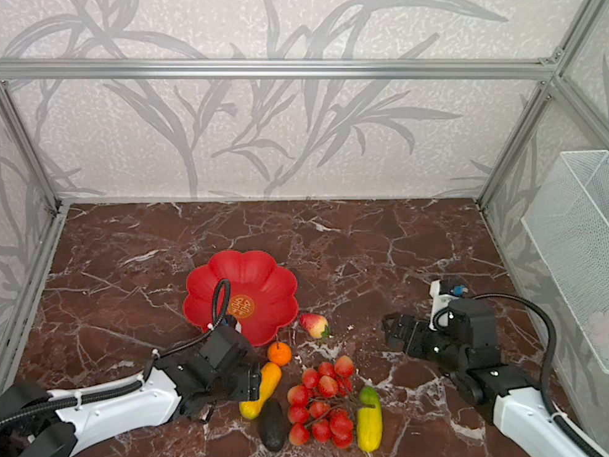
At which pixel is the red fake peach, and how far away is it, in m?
(317, 325), 0.949 m
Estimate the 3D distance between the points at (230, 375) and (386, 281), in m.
0.517
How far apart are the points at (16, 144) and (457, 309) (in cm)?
101.2
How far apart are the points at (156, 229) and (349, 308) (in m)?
0.527
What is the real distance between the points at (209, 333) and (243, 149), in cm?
59.6
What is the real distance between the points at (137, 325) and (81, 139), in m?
0.486
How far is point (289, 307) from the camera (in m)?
0.990
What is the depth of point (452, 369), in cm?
70.0
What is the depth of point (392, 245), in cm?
114.6
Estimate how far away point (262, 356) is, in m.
0.942
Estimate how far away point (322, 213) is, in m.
1.215
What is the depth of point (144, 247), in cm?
114.4
